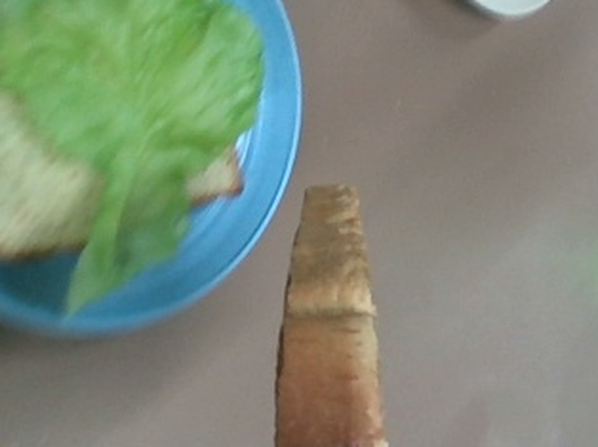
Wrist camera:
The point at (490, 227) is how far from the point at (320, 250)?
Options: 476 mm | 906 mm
476 mm
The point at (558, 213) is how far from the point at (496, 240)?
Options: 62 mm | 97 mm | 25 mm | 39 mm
97 mm
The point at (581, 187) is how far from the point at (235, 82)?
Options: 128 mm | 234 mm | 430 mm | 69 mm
430 mm
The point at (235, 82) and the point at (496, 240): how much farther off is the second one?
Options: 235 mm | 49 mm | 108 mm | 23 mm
235 mm
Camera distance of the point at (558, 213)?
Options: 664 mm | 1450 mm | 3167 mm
664 mm
